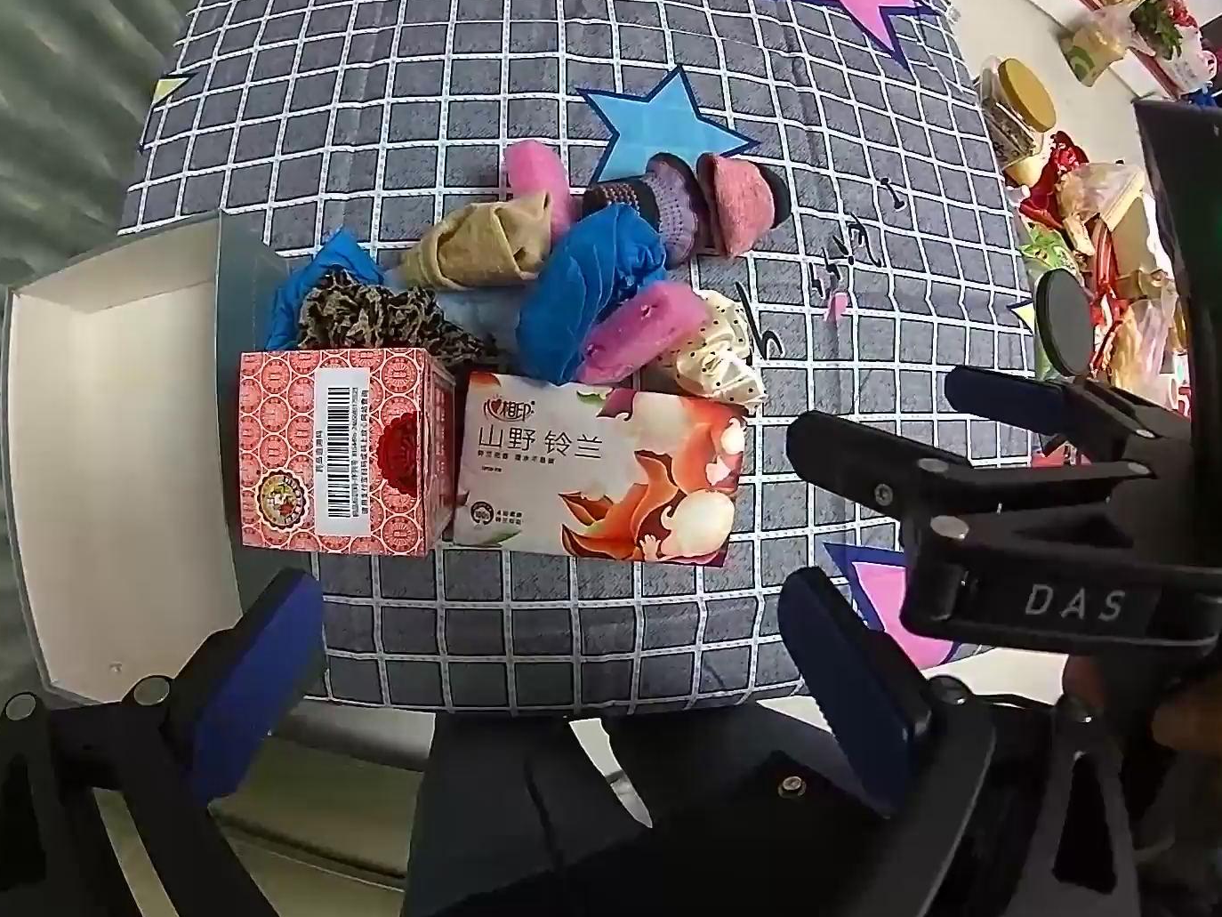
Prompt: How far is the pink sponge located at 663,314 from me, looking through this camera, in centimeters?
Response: 25.8

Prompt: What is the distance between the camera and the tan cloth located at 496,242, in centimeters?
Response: 26.3

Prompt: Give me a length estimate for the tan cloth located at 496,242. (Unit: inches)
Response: 3.1

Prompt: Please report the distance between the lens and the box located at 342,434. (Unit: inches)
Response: 7.4

